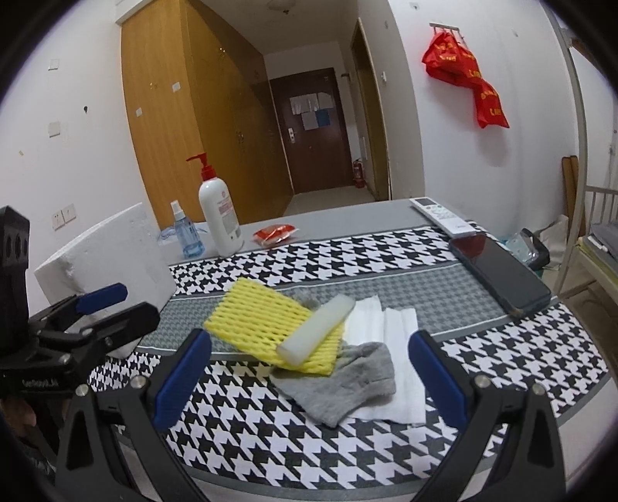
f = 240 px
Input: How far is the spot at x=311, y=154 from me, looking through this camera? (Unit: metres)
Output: 3.536
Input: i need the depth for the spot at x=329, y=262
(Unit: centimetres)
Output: 34.0
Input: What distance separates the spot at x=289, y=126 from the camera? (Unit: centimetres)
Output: 331.7
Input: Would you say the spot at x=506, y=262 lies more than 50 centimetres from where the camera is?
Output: no
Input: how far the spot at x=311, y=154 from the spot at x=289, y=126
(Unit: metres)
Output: 0.605
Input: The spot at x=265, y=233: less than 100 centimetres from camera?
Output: yes
